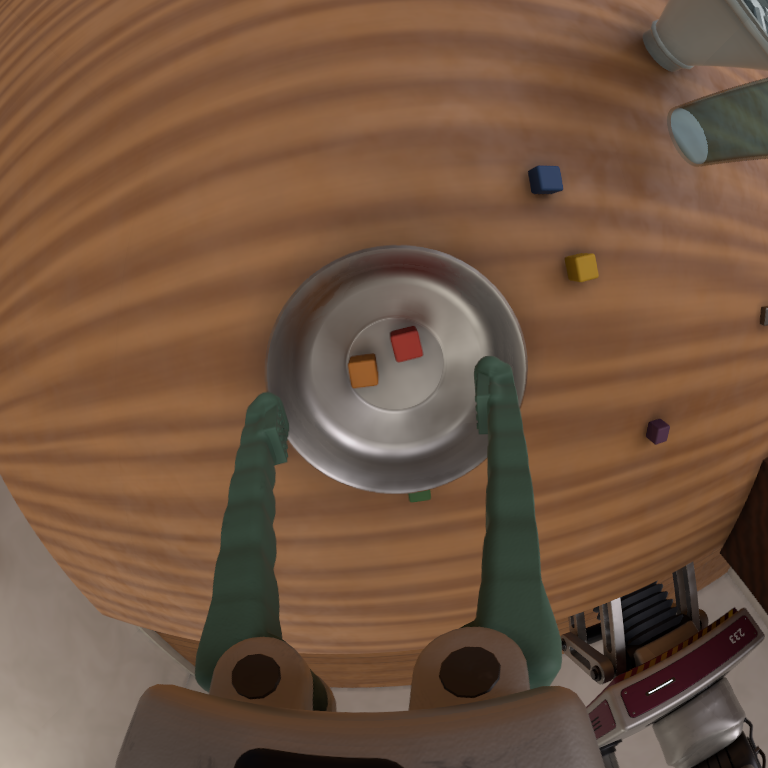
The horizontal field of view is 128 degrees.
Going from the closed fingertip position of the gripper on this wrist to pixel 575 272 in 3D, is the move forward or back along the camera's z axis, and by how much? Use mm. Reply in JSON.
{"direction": "forward", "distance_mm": 30}

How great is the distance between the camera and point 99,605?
1.372ft

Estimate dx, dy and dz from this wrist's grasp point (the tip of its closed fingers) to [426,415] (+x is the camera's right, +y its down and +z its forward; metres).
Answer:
(0.033, 0.017, 0.072)

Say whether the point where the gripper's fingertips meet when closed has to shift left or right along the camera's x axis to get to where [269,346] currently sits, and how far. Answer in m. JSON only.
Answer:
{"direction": "left", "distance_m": 0.063}

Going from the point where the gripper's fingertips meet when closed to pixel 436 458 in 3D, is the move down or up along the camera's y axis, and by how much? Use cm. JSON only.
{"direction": "down", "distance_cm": 4.7}

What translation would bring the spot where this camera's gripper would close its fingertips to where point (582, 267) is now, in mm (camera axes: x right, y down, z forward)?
(138, -85, 24)

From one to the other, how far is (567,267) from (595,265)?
21 millimetres

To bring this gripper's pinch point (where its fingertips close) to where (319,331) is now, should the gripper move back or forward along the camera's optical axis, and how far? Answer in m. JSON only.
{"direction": "forward", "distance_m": 0.045}

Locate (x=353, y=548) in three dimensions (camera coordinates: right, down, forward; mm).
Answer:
(-30, 161, 309)

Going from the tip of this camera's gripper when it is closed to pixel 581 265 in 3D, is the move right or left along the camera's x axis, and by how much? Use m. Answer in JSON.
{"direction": "right", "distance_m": 0.137}

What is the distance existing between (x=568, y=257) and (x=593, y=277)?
2.3cm

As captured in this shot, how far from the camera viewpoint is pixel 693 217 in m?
0.191

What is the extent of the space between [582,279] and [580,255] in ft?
0.057

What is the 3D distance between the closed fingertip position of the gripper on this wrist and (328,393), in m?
0.072

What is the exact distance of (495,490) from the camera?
8.1cm

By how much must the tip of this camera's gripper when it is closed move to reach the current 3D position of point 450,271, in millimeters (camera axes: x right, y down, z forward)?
(40, -70, 11)

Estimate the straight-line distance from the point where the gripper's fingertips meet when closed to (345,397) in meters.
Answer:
0.071

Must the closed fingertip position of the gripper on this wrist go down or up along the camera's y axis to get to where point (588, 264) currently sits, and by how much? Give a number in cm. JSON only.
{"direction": "up", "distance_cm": 8.8}

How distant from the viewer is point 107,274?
0.696ft

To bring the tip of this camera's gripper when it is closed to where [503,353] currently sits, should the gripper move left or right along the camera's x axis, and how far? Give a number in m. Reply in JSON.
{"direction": "right", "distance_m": 0.079}
